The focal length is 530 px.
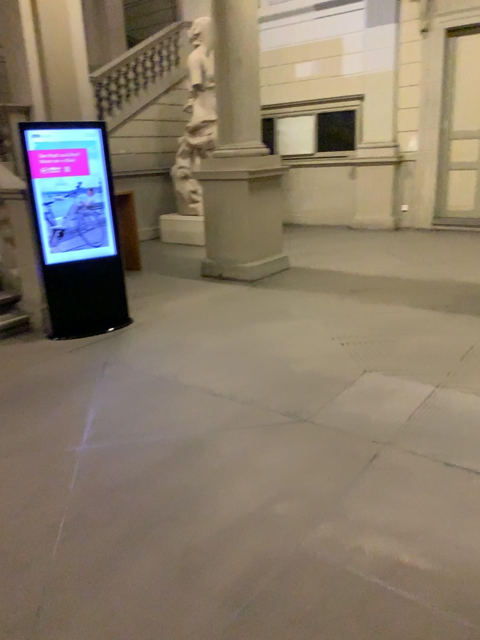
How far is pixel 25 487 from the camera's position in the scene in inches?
101

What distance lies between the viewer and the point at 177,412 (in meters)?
3.24

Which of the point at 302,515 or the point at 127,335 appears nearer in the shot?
the point at 302,515

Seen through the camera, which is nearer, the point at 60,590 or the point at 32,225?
the point at 60,590

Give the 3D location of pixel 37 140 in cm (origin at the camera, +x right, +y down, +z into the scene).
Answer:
(-168, -144, 442)

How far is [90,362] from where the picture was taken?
4141mm

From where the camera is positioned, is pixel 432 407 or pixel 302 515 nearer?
pixel 302 515

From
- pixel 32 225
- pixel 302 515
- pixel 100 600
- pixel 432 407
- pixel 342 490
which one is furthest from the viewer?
pixel 32 225

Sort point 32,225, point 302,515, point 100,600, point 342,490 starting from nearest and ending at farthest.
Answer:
point 100,600 → point 302,515 → point 342,490 → point 32,225

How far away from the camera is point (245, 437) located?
2924 millimetres

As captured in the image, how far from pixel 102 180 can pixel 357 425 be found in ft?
10.6

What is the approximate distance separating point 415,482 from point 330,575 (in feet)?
2.37

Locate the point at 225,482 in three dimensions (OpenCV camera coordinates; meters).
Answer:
(-0.07, 0.81, 2.53)

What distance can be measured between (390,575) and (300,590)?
338 mm

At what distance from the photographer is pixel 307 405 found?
3270 millimetres

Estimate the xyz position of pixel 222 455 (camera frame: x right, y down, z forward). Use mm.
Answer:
(-85, 740, 2762)

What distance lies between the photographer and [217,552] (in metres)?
2.08

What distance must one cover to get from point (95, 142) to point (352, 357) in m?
2.93

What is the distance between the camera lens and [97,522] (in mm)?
2291

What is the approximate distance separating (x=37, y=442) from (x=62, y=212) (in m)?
2.35

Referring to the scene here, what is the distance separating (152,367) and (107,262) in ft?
4.59

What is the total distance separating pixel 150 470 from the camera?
266cm

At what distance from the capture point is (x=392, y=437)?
285 cm
